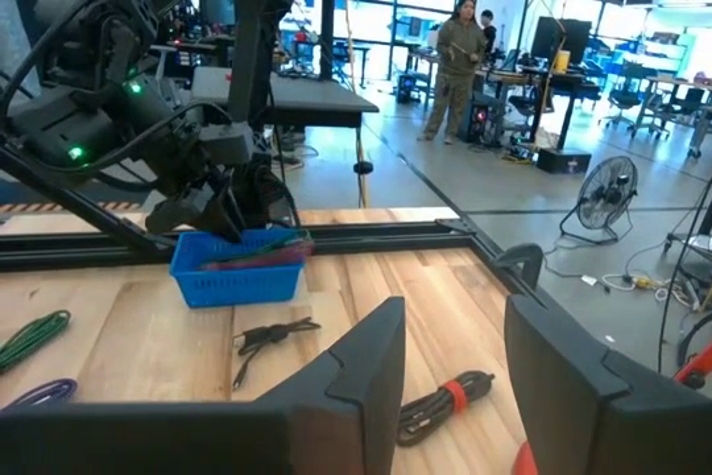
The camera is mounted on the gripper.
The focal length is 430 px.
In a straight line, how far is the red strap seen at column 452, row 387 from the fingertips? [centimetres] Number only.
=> 34.3
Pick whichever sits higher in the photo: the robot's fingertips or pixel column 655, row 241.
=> pixel column 655, row 241
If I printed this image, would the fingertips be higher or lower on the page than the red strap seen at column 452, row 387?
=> higher
